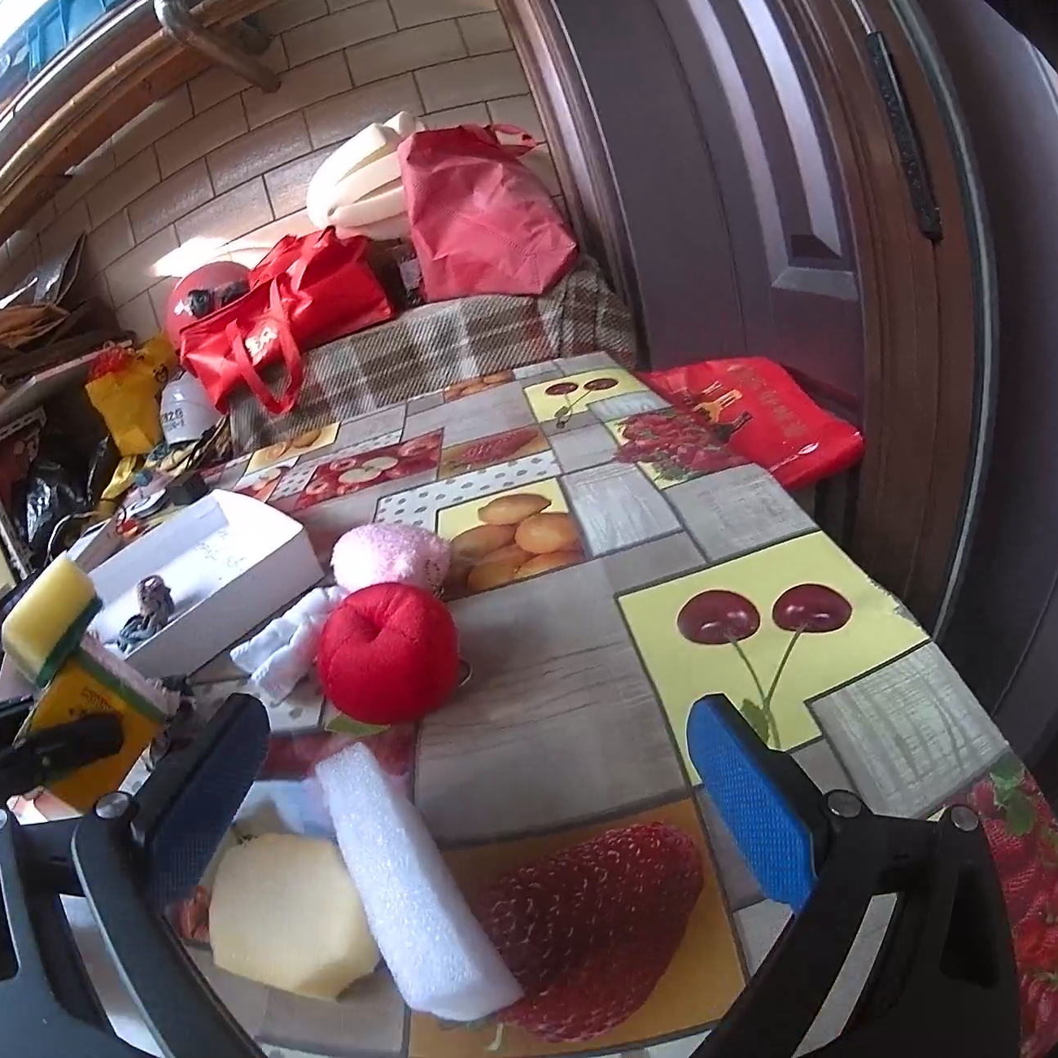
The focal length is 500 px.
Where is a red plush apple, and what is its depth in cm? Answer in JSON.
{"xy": [386, 655], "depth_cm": 20.1}
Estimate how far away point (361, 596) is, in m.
0.232
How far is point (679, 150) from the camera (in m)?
0.552
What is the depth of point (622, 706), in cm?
19.3
